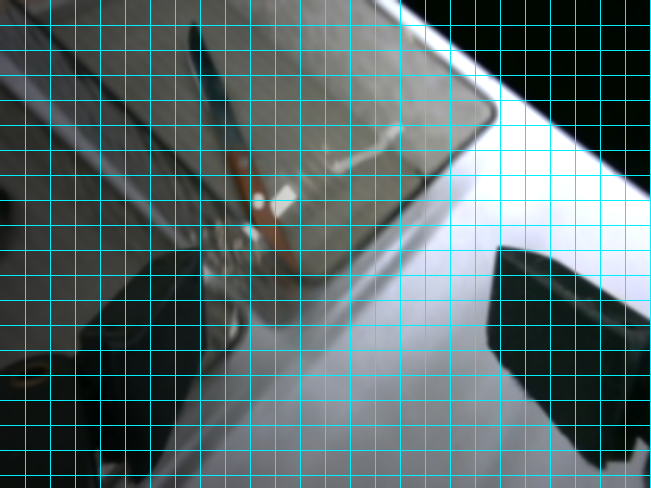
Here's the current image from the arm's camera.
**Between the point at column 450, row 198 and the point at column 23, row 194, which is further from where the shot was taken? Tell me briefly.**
Farther: the point at column 450, row 198

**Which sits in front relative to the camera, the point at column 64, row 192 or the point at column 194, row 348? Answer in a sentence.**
The point at column 194, row 348 is closer.

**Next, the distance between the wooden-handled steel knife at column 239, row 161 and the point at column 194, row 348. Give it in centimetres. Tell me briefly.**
~18.5 centimetres

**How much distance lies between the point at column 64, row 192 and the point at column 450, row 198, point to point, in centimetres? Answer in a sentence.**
They're about 23.7 centimetres apart.

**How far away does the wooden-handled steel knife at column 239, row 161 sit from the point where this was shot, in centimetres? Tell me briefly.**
Close to 26.1 centimetres.

